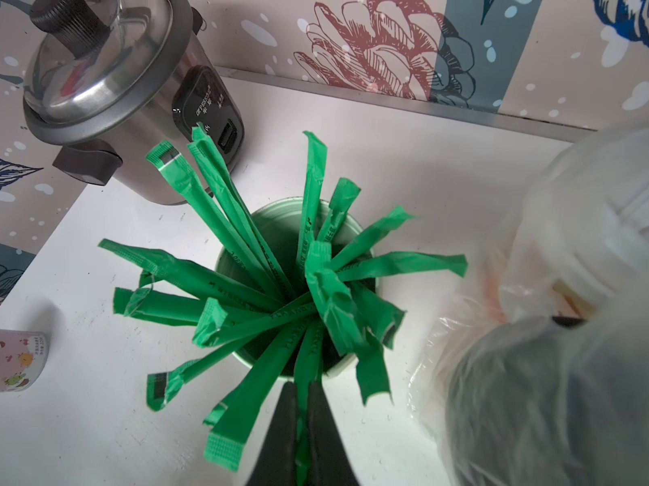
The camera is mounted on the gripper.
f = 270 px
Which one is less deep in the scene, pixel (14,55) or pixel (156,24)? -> pixel (156,24)
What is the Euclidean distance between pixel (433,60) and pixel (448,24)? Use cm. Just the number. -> 4.1
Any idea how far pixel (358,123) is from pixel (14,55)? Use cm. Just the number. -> 54.1
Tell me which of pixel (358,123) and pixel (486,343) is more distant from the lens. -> pixel (358,123)
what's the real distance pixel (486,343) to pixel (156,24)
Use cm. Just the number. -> 34.0
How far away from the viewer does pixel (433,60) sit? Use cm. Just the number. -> 35.9
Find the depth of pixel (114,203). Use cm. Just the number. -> 43.3
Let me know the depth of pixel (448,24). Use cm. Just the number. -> 32.0
